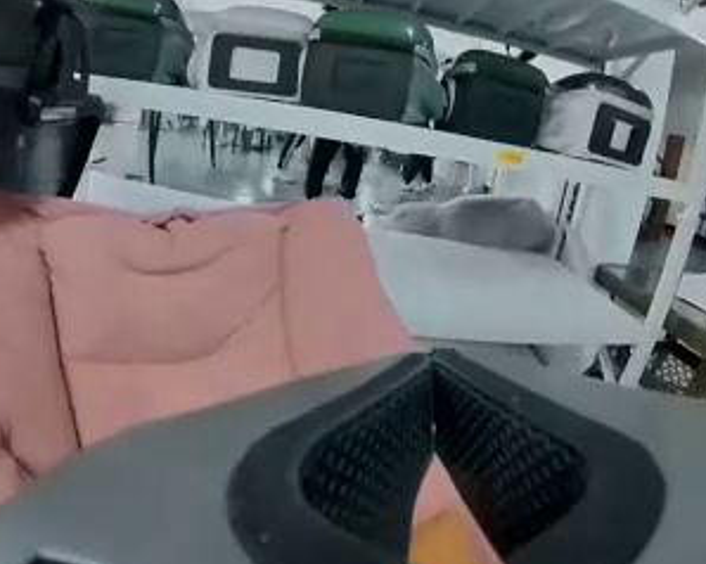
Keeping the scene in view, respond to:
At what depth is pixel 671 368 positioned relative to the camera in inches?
43.43

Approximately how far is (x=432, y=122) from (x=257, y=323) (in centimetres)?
56.8

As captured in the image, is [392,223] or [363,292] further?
[392,223]

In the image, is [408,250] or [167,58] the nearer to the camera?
[167,58]

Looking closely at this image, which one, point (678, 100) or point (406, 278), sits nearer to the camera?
point (406, 278)

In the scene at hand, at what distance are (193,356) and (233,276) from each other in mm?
142

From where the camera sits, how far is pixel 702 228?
9.623ft

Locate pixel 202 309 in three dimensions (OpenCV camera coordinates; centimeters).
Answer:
(-23.0, 4.8, 56.4)

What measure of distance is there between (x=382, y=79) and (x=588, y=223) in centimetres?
104.2

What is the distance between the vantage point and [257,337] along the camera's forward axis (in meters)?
0.62

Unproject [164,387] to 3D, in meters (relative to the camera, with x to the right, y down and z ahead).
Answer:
(-0.284, 0.169, 0.550)

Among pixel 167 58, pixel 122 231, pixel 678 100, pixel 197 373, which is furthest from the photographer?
pixel 678 100

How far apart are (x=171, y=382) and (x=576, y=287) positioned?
1.13 m

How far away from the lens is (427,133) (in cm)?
60.6

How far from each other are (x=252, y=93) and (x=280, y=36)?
160 millimetres

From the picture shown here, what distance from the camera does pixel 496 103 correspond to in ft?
2.47

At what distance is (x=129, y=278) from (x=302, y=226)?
0.964 feet

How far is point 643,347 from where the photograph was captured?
0.85 metres

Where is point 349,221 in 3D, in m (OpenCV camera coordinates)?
(-0.008, -0.111, 0.671)

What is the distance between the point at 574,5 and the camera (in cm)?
57.2

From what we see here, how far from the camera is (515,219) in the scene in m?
1.29

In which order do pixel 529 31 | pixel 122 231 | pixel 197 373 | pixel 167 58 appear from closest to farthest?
1. pixel 122 231
2. pixel 197 373
3. pixel 167 58
4. pixel 529 31

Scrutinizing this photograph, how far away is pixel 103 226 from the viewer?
1.609 feet
